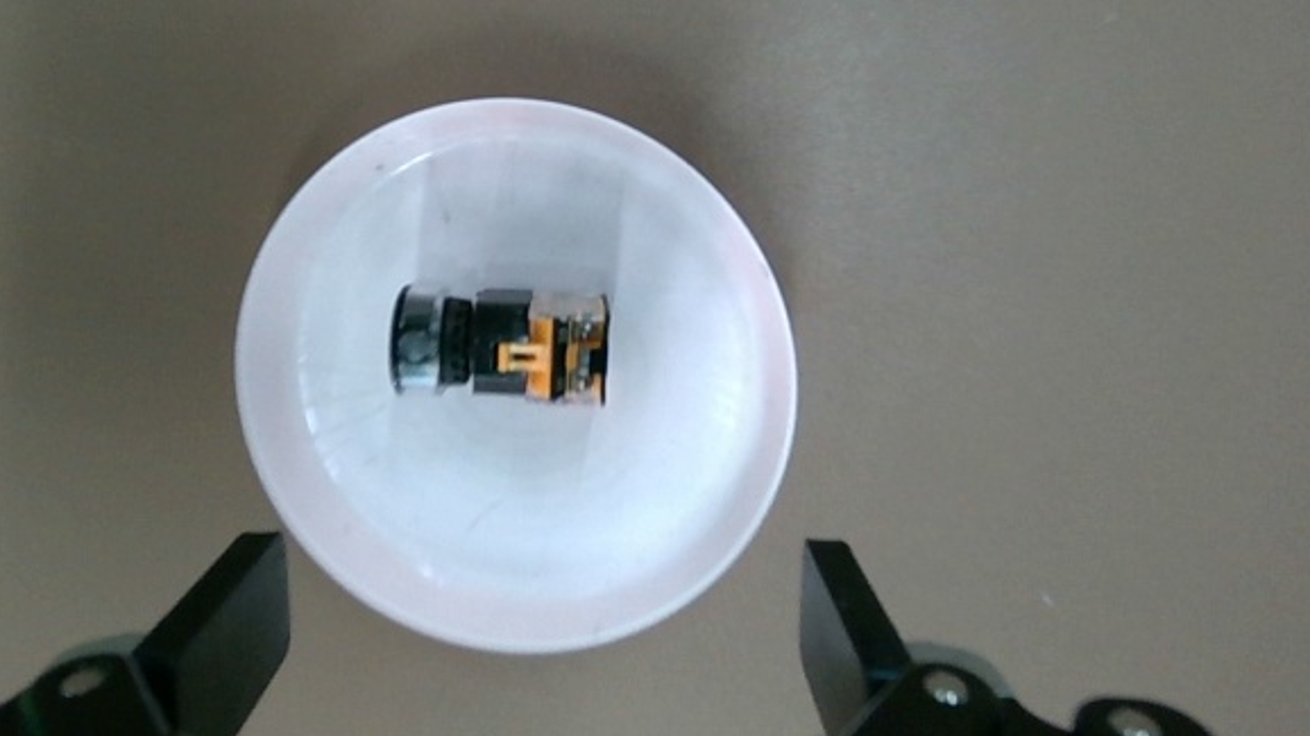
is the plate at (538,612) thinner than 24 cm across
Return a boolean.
true
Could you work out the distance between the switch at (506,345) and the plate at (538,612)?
10 cm
